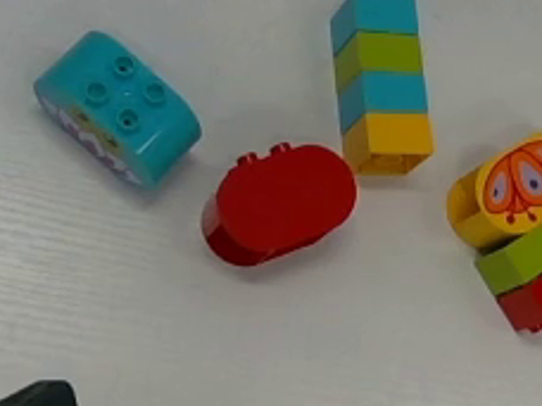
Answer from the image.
**Reading the image line by line, starting at the top like a page of text, which of the cyan lego at pixel (101, 93) or the red rounded lego at pixel (284, 200) comes later?**
the red rounded lego

**Drawing a vertical line through the red rounded lego at pixel (284, 200), how many of the cyan lego at pixel (101, 93) and the red rounded lego at pixel (284, 200) lie strictly to its right in the picture: none or one?**
none

**If the red rounded lego at pixel (284, 200) and the cyan lego at pixel (101, 93) were swept rightward together in the camera's view, which of the cyan lego at pixel (101, 93) or the red rounded lego at pixel (284, 200) would be at the back, liable to be bumped from behind?**
the cyan lego

